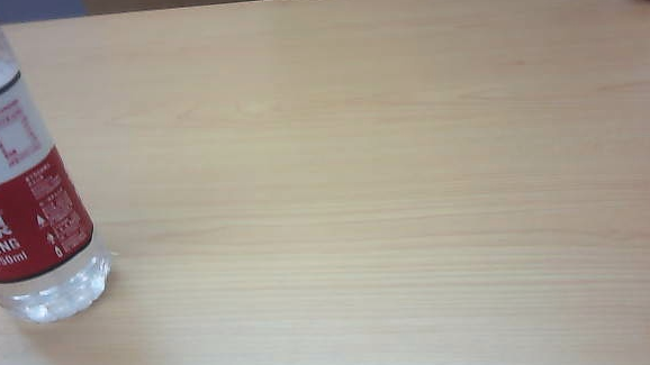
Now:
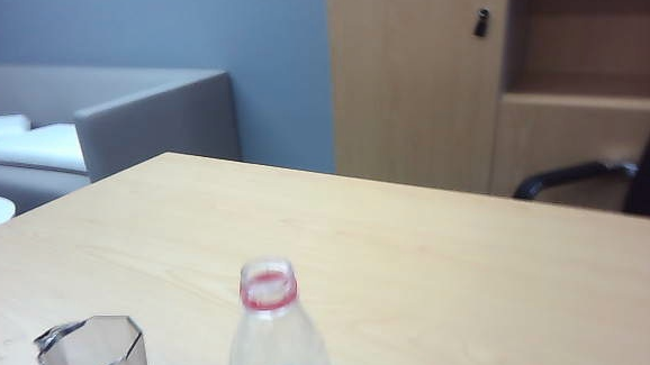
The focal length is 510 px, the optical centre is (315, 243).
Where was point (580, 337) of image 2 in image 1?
[348, 74]
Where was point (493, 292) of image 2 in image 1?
[263, 64]
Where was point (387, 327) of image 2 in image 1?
[152, 112]
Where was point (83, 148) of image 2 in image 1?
out of view
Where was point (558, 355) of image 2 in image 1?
[329, 90]
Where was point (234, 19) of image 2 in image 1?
out of view
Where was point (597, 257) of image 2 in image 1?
[358, 20]
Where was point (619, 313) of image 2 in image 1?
[381, 51]
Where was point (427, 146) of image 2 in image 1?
[197, 2]
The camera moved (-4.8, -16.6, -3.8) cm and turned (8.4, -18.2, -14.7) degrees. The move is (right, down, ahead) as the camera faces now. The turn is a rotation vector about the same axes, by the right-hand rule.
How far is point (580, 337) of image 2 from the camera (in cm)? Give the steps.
Same point in image 1: (348, 74)
Lens distortion: small
Without the rotation = (348, 74) rotated by (-8.4, 18.2, 14.7) degrees = (550, 179)
Shift in y = 179 - 337 = -158 px
Pixels from centre = 179 - 243 = -64 px
Depth = (focal length * move down - pixels from centre * move ahead) / shift = (510 * (-16.6) - (-64) * (-3.8)) / (-158) = (-8466 - 243.2) / (-158) = -8709.2 / (-158) = 55.1 cm
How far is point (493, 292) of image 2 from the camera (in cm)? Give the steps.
Same point in image 1: (263, 64)
Lens distortion: small
Without the rotation = (263, 64) rotated by (-8.4, 18.2, 14.7) degrees = (462, 154)
Shift in y = 154 - 292 = -138 px
Pixels from centre = 154 - 243 = -89 px
Depth = (focal length * move down - pixels from centre * move ahead) / shift = (510 * (-16.6) - (-89) * (-3.8)) / (-138) = (-8466 - 338.2) / (-138) = -8804.2 / (-138) = 63.8 cm
